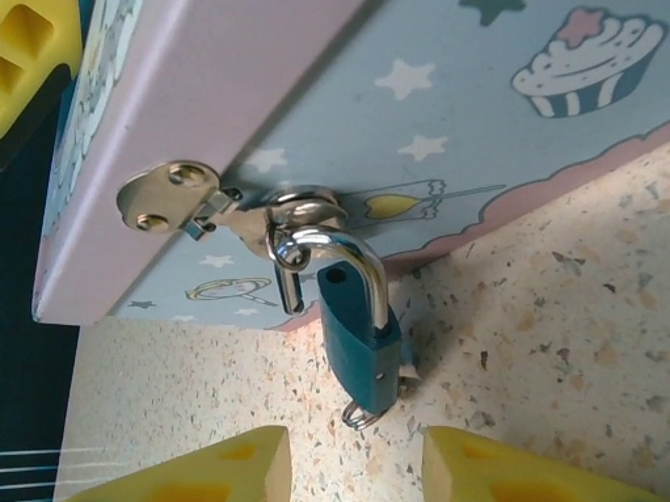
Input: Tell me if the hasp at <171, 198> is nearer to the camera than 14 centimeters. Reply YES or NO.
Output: YES
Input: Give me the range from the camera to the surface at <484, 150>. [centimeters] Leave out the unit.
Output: 7.9
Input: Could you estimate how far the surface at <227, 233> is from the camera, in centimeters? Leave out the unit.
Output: 9.8
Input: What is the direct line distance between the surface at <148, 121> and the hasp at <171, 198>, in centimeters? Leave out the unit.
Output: 1.7
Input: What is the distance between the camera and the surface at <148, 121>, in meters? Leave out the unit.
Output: 0.063
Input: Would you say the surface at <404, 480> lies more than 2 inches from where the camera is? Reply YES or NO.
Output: YES
